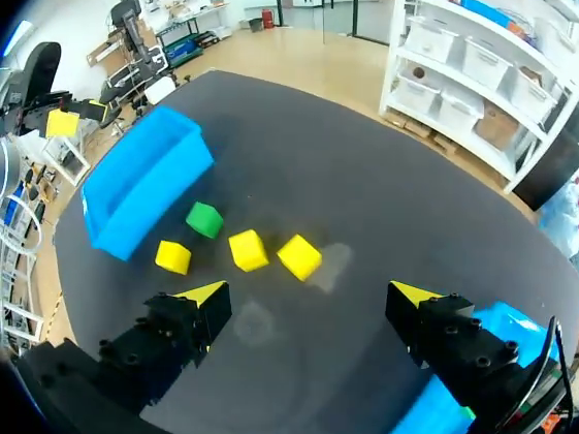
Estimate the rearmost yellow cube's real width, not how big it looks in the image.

1.5 inches

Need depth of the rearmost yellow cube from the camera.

8.1 inches

